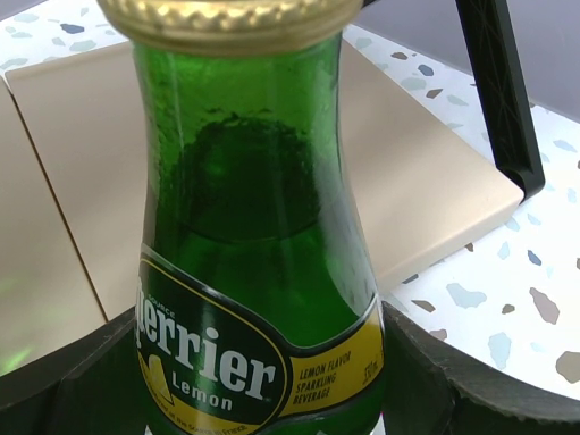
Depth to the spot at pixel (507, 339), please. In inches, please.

9.0 inches

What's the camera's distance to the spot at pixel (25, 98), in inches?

10.9 inches

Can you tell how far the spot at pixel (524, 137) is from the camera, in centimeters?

26.5 centimeters

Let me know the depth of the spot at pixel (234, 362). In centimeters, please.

8.5 centimeters

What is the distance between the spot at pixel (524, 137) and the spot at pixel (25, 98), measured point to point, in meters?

0.307 meters

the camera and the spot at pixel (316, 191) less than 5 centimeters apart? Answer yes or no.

no

